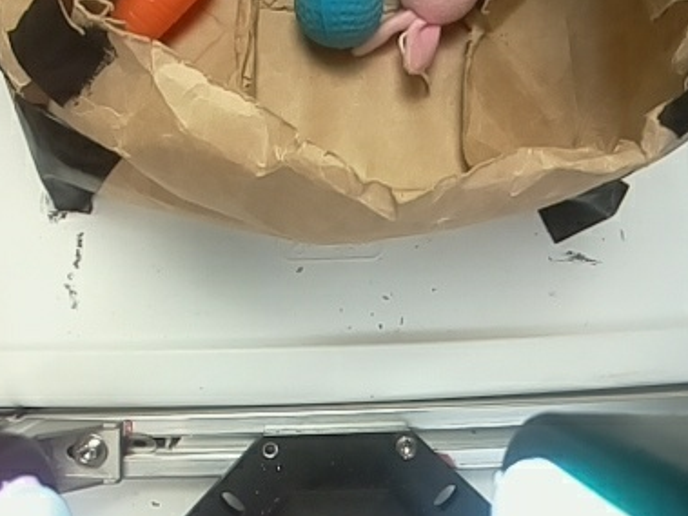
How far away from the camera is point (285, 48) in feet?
0.951

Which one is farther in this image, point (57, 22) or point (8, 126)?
point (8, 126)

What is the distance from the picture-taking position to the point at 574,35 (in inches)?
11.93

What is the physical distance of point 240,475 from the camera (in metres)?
0.263

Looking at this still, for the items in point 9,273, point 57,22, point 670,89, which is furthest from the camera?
point 9,273

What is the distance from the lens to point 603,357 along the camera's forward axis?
0.293 m

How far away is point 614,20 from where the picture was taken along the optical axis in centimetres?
29.3

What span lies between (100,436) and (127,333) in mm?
49

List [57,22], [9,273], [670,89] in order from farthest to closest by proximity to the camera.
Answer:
[9,273] > [670,89] > [57,22]

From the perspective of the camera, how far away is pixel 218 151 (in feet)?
0.536

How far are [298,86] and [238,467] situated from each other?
181 millimetres

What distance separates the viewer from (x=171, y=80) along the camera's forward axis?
0.530ft

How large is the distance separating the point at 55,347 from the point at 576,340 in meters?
0.246

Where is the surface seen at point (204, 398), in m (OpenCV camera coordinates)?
(-0.064, 0.066, 0.274)

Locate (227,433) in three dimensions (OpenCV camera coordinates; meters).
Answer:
(-0.053, 0.082, 0.274)

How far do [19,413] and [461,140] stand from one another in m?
0.250

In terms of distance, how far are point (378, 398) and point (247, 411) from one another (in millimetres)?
61

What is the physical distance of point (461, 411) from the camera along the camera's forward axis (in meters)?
0.285

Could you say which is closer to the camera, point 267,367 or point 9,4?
point 9,4

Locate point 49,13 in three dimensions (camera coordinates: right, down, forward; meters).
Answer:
(-0.080, -0.068, 0.154)

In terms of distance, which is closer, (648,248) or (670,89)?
(670,89)

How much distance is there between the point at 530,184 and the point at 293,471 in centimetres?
16.6

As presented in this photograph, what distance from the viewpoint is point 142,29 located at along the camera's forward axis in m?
0.263
